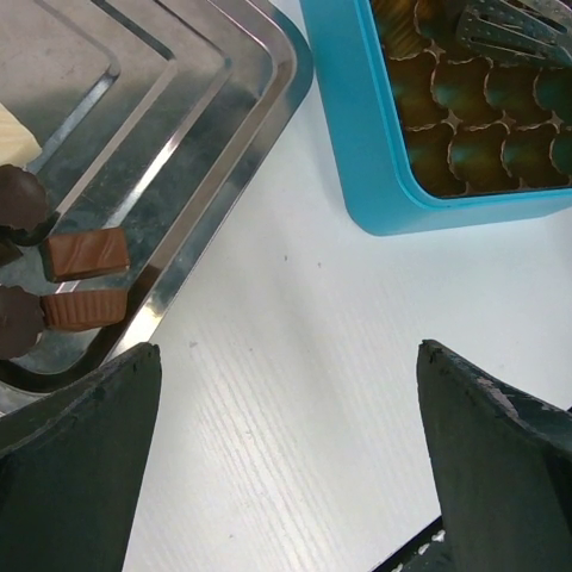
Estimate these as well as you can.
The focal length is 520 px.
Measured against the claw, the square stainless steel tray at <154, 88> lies left.
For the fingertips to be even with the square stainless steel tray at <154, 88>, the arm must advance 173 millimeters.
